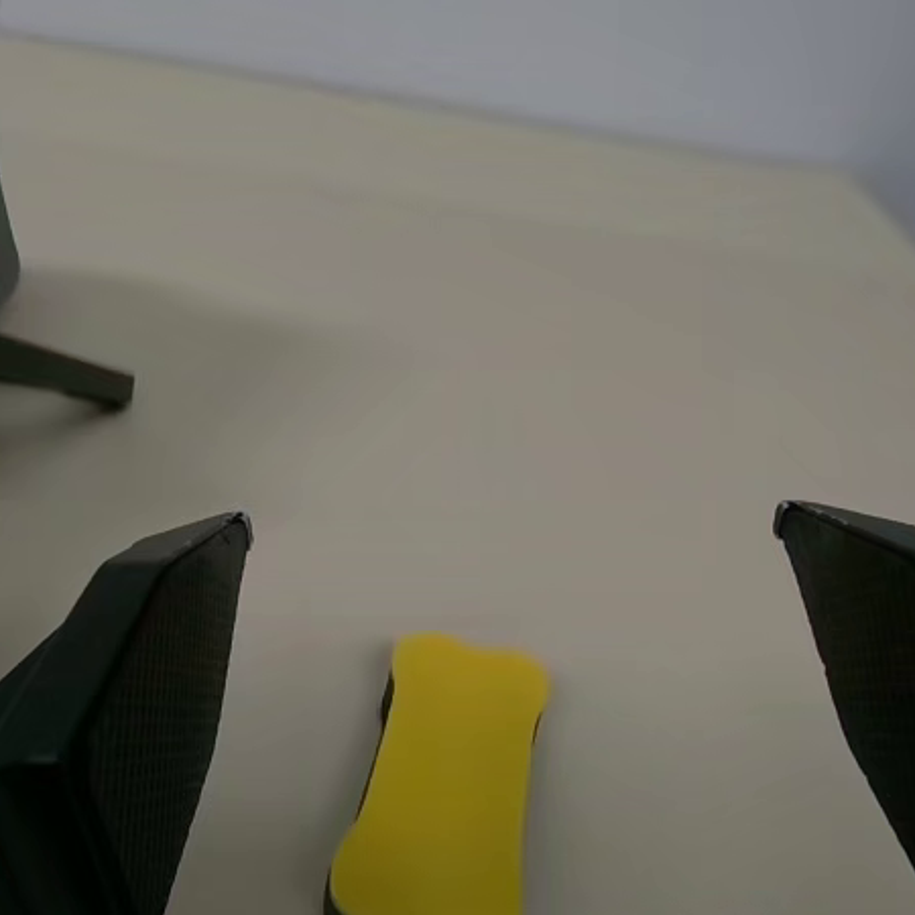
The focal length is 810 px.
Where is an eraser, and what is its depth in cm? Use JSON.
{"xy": [446, 789], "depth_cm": 17.6}
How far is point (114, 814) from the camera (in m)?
0.06
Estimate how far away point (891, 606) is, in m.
0.08
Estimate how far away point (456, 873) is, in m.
0.16
